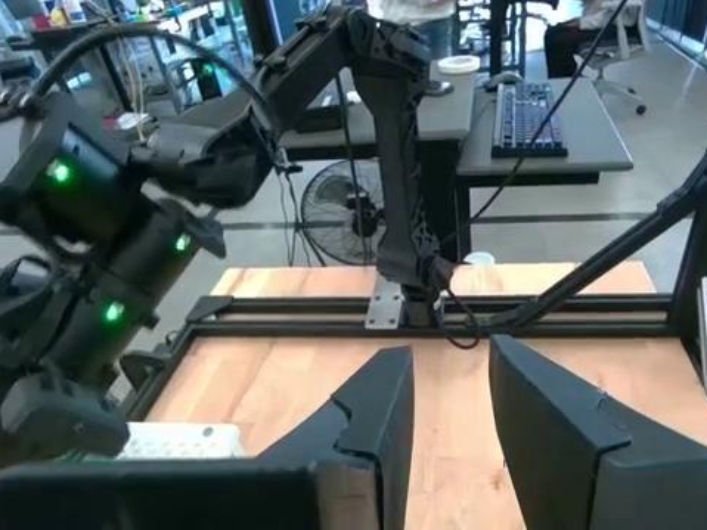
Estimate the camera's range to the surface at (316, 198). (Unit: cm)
204.2 centimeters
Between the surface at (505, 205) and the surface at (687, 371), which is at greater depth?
the surface at (505, 205)
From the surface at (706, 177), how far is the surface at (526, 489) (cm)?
56.3 centimeters
